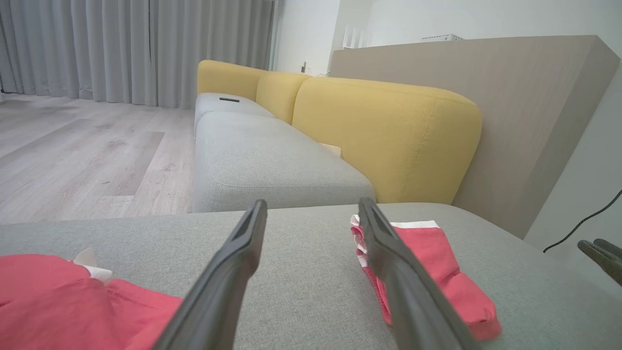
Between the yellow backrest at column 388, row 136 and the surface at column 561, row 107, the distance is 0.48 metres.
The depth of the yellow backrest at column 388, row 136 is 0.83 metres.
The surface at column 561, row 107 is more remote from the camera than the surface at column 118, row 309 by 0.43 metres.
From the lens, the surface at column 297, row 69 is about 2.43 metres away.
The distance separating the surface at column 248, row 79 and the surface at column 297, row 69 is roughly 0.57 metres.
